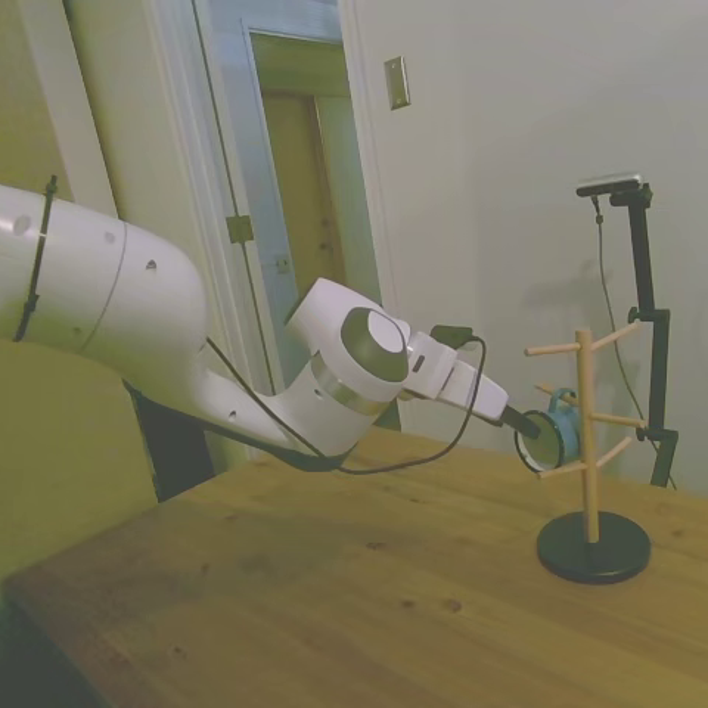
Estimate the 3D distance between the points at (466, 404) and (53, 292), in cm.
40.8
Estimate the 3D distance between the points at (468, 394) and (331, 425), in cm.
15.9
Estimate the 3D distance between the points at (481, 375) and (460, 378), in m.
0.024
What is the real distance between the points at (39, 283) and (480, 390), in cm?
42.8
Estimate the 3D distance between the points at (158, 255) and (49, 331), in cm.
9.3
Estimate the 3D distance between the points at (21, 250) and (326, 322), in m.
0.280
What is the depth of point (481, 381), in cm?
66.0
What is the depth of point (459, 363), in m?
0.664
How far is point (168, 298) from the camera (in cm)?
44.7
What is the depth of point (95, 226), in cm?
42.8
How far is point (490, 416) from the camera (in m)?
0.666
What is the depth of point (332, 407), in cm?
58.6
